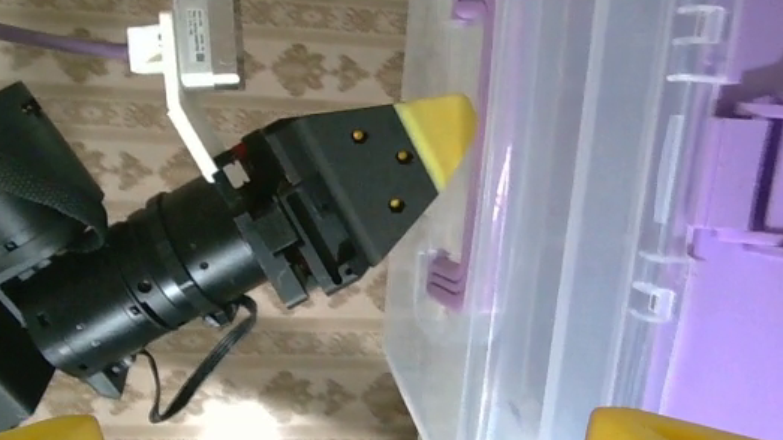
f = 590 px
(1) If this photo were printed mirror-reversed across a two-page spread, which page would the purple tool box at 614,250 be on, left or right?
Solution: left
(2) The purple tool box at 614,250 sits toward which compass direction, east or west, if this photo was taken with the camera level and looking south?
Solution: west
